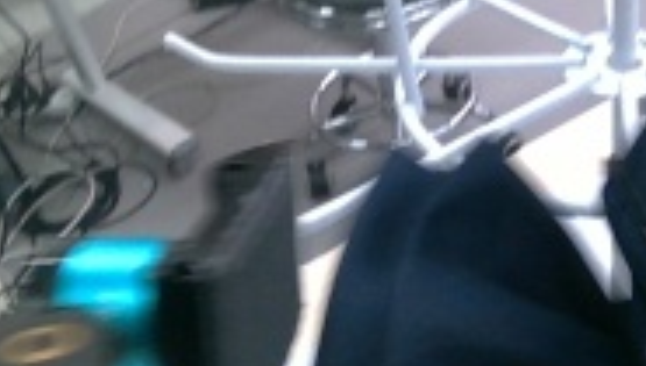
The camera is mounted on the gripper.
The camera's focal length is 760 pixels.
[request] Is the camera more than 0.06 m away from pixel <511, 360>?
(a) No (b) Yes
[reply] b
